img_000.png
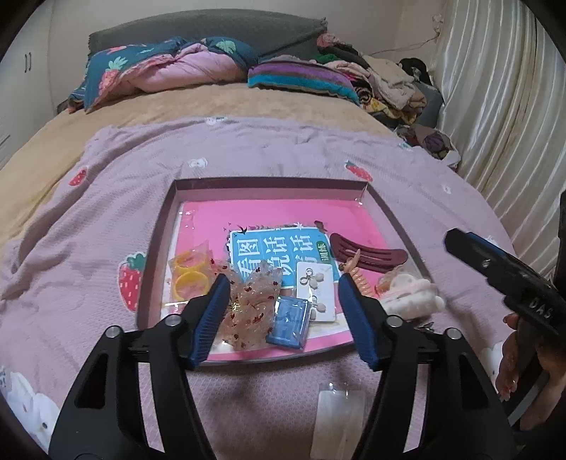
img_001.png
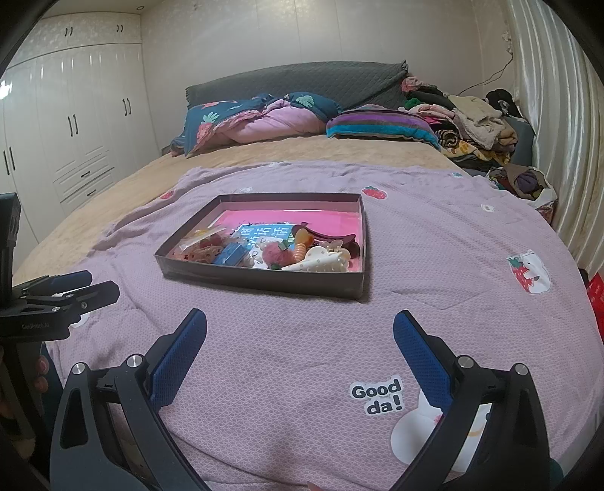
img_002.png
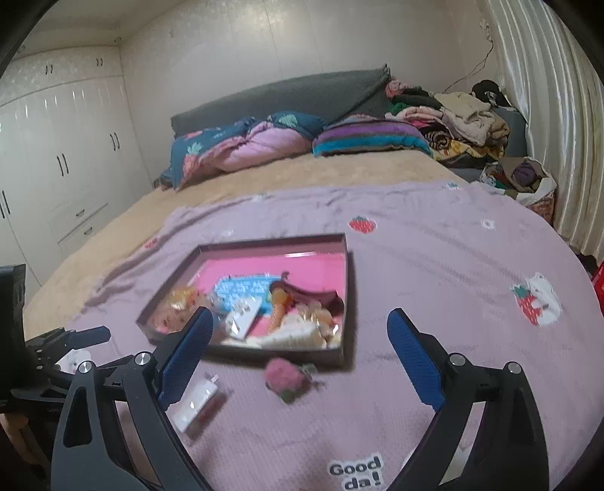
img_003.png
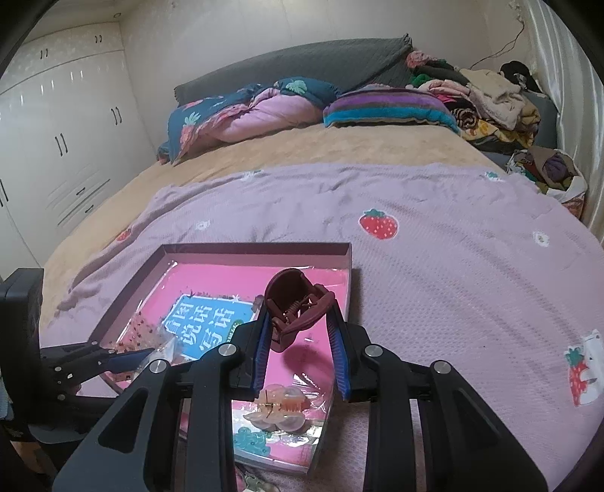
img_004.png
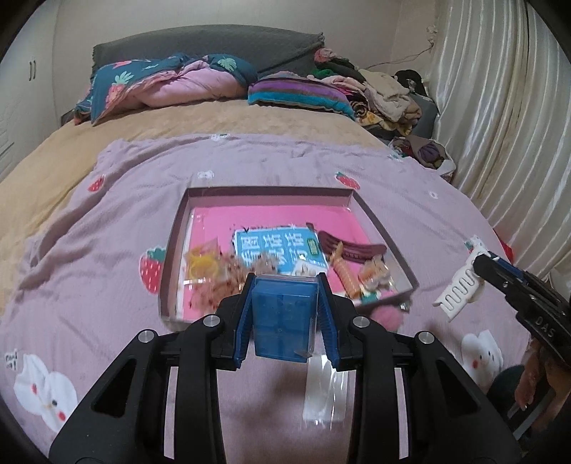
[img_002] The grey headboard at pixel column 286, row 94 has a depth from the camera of 173.2 cm.
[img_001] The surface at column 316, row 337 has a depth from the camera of 22.5 cm.
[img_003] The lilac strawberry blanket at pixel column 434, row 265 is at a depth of 23.3 cm.
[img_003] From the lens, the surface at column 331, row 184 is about 44.3 cm away.
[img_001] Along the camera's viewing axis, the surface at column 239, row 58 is 170.4 cm out.
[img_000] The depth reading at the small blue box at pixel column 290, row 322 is 16.5 cm.
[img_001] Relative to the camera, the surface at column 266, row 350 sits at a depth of 21.6 cm.
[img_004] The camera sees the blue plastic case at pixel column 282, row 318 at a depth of 9.1 cm.
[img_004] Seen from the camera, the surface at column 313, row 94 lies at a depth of 102.9 cm.
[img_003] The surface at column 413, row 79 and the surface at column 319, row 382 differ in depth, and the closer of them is the surface at column 319, row 382.
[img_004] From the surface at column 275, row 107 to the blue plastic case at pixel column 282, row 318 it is 113.7 cm.
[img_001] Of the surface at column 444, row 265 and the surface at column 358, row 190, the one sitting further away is the surface at column 358, row 190.
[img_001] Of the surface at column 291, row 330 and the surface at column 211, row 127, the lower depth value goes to the surface at column 291, row 330.
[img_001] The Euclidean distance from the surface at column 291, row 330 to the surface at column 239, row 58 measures 256.5 cm.
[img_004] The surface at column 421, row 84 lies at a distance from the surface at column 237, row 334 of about 235.6 cm.
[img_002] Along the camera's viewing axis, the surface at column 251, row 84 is 181.5 cm out.
